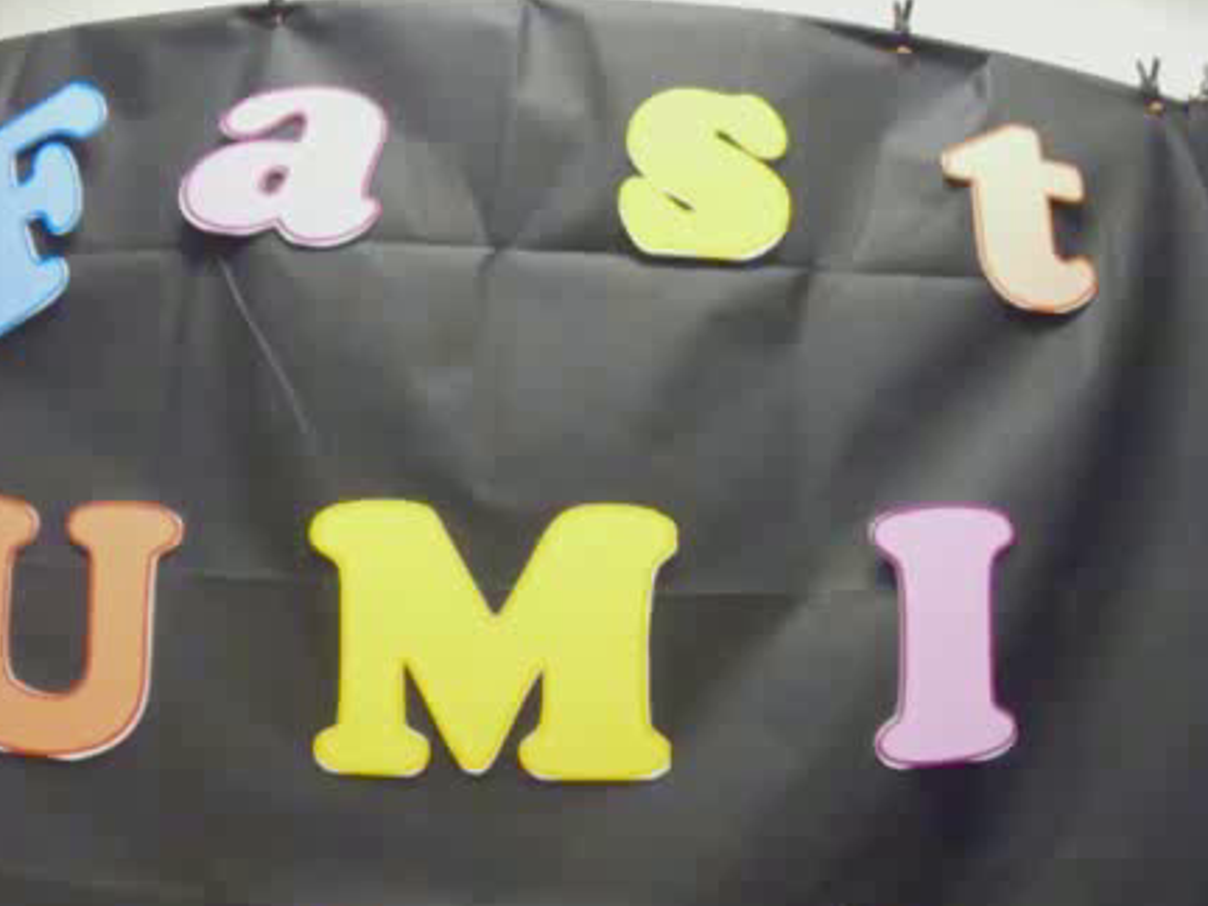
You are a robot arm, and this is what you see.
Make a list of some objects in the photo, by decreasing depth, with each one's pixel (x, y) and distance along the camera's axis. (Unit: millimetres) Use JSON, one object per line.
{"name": "orange letter", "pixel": [1013, 188], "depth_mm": 1010}
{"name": "yellow letter", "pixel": [703, 185], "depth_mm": 961}
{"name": "pink letter", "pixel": [940, 557], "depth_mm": 923}
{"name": "pink letter", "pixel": [300, 160], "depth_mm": 901}
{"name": "yellow letter", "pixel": [577, 622], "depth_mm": 869}

